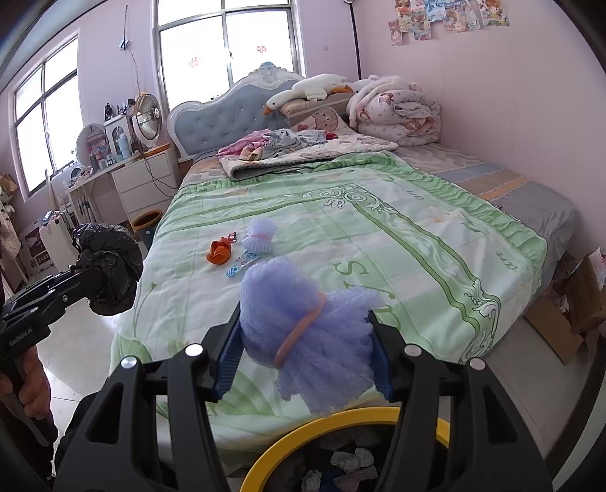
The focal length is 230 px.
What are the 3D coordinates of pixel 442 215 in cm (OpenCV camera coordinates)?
(37.8, -8.3, 55.6)

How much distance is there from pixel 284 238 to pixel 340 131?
135.4 cm

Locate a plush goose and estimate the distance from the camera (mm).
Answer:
(307, 89), 1631 mm

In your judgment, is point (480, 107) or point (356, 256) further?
point (480, 107)

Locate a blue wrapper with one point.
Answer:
(241, 265)

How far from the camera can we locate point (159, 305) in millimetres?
359

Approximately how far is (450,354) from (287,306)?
0.971 ft

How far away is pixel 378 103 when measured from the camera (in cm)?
125.7

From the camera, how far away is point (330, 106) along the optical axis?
158.7 centimetres

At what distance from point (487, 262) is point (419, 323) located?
0.789 ft

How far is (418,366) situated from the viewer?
0.066 metres

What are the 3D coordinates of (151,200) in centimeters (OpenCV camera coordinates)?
(-135.4, -40.5, 170.8)

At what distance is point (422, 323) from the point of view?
30.4 centimetres

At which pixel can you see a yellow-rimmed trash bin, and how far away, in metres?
(341,424), 0.204 metres

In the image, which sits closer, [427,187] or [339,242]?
[339,242]

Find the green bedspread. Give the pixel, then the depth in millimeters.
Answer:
(379, 235), 497 millimeters

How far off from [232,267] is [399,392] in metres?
0.414

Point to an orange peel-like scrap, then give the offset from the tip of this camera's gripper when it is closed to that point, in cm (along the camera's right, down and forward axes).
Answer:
(219,252), offset (-17.6, -2.3, 32.6)

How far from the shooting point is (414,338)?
287 millimetres

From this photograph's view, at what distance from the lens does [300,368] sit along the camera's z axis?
0.263 ft

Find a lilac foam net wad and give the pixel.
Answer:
[310,332]

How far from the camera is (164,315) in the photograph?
33.9 cm

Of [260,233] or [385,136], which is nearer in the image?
[260,233]
